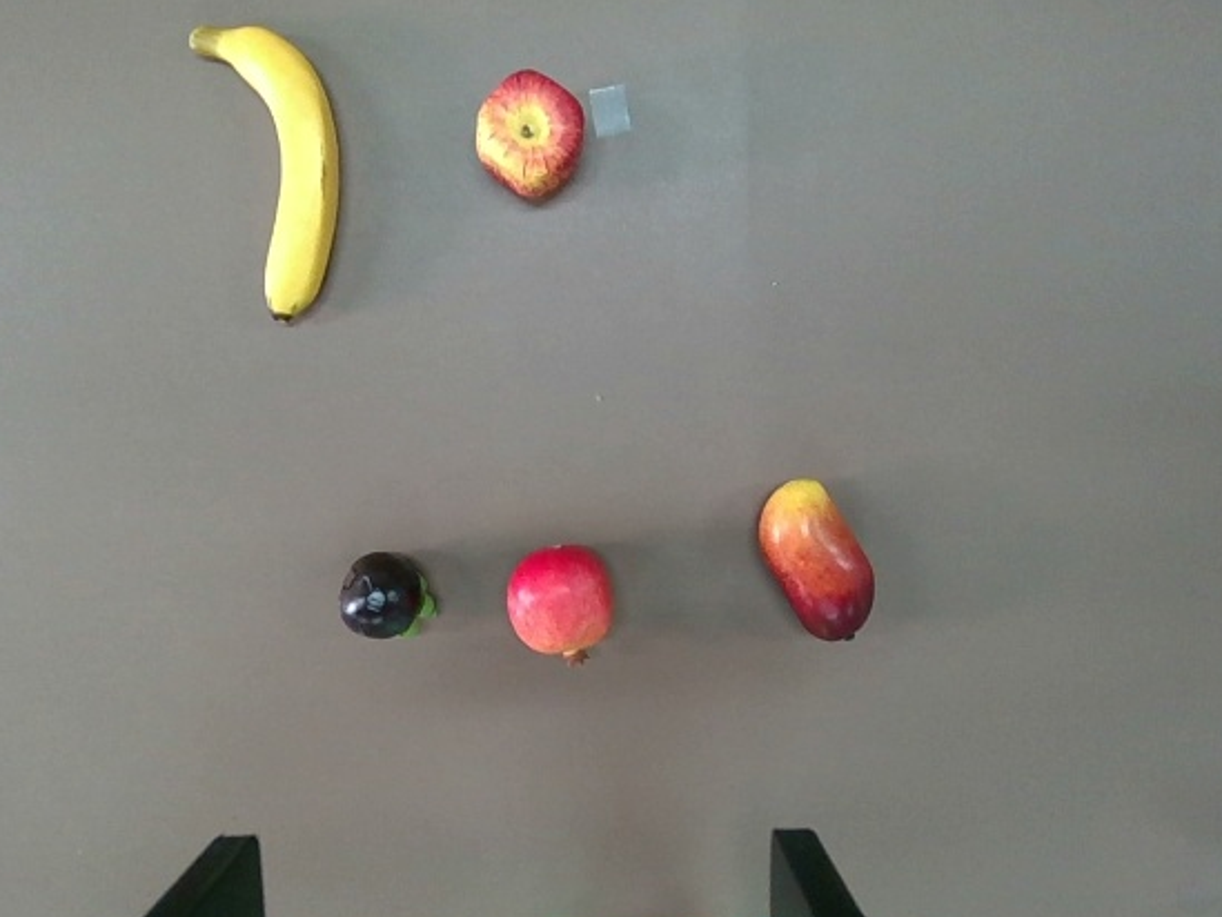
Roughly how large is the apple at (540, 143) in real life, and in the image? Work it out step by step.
True size ≈ 6.8 cm
Endpoints: (490, 94), (571, 174)
Size in the image = √((571 - 490)² + (174 - 94)²) = 114 px
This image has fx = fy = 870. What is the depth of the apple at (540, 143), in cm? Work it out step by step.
Distance from the camera = focal length · true size / size in the image = 870 · 6.8 / 114 = 51.9 cm
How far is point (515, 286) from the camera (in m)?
0.606
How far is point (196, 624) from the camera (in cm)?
67.9
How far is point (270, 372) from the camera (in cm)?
62.7
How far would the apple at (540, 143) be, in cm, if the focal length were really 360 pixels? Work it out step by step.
Distance from the camera = focal length · true size / size in the image = 360 · 6.8 / 114 = 21.5 cm
